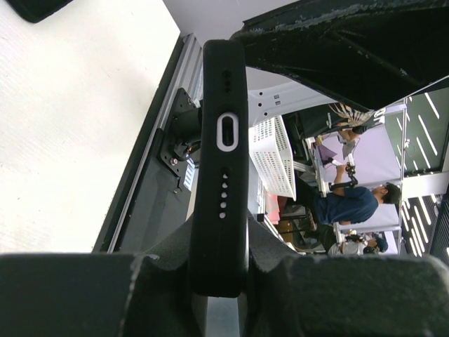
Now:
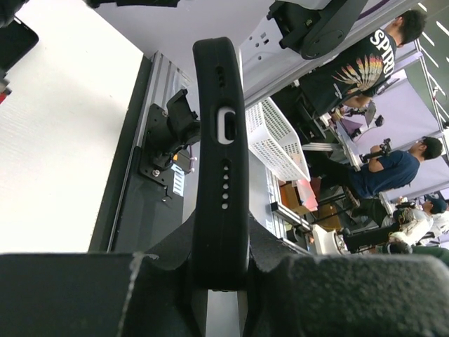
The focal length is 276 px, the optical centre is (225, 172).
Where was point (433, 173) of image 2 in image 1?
[383, 215]
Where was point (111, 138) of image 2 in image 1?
[139, 113]
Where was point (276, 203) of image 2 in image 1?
[263, 214]
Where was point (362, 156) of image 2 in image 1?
[331, 185]
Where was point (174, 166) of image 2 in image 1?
[188, 158]
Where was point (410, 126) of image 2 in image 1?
[377, 168]
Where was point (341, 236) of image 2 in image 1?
hidden
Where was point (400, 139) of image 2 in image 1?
[367, 177]
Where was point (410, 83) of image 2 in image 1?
[386, 129]
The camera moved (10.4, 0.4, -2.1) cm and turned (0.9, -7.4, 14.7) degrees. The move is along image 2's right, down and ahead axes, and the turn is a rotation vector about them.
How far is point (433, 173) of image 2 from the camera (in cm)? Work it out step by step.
In image 1: (383, 215)
Lens distortion: small
Corrected for the turn = (383, 215) rotated by (-0.9, 7.4, -14.7) degrees = (442, 173)
Shift in x = 442 - 433 = 9 px, too small to triangulate
Depth ≈ 390.4 cm
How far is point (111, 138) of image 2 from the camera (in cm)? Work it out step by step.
In image 1: (139, 113)
Lens distortion: small
Corrected for the turn = (139, 113) rotated by (-0.9, 7.4, -14.7) degrees = (166, 138)
Shift in x = 166 - 111 = 55 px
Pixels from centre = 166 - 225 = -59 px
Depth = (focal length × move right - pixels from centre × move ahead) / shift = (276 × 10.4 - (-59) × (-2.1)) / 55 = (2870.4 - 123.9) / 55 = 2746.5 / 55 = 49.9 cm
